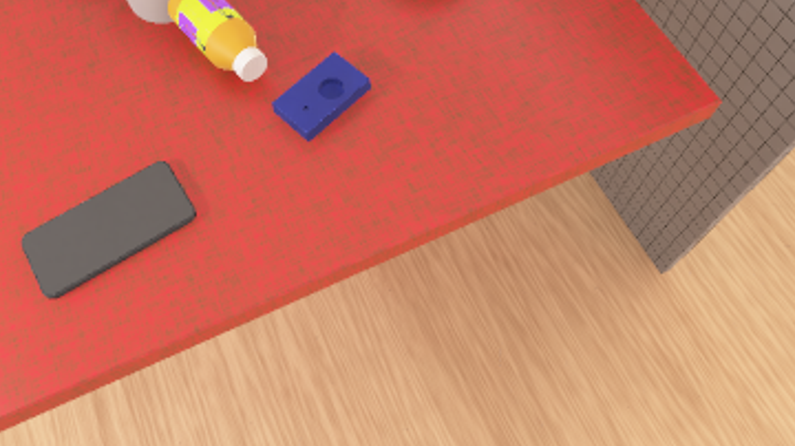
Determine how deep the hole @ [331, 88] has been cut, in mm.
8
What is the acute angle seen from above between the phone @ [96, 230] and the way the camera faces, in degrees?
55
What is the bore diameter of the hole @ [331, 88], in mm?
24
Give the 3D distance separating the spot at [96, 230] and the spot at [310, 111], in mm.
215
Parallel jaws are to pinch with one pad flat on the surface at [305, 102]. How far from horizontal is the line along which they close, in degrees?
90
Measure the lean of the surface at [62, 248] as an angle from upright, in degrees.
90
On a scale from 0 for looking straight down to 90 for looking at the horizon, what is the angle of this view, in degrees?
24
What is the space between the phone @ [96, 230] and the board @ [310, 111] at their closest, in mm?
108
